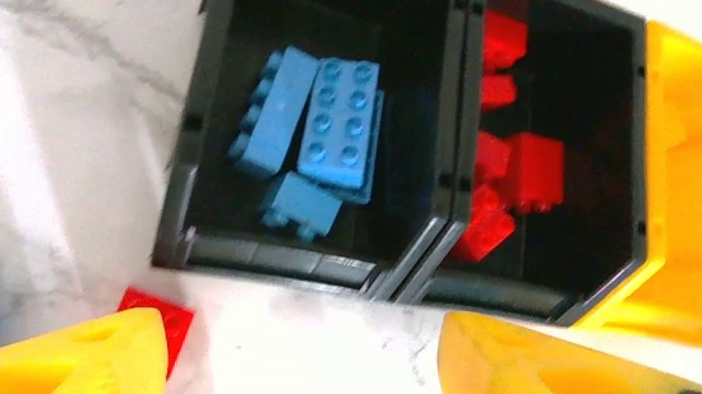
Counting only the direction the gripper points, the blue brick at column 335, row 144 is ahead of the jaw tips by 15.2 centimeters.
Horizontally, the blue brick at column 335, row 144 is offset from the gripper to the right.
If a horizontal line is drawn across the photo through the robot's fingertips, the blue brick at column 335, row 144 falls above it.
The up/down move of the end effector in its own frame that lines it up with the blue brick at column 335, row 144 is 3.2 centimeters down.
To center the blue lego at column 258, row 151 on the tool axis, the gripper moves 2.3 centimeters left and 3.4 centimeters down.
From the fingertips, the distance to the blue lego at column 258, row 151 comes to 15.4 centimeters.
